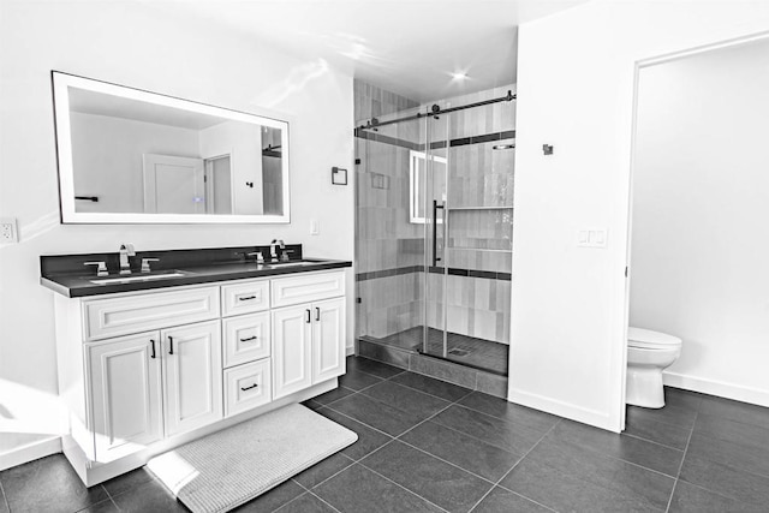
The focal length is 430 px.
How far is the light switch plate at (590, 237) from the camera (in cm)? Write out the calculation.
Endpoints: (577, 237), (606, 238)
Physical span ≈ 16.5 cm
Span in pixels = √((606 − 577)² + (238 − 237)²) = 29 px
Distance from the camera = focal length × physical span ÷ span in pixels = 430 × 16.5 ÷ 29 = 244.7 cm
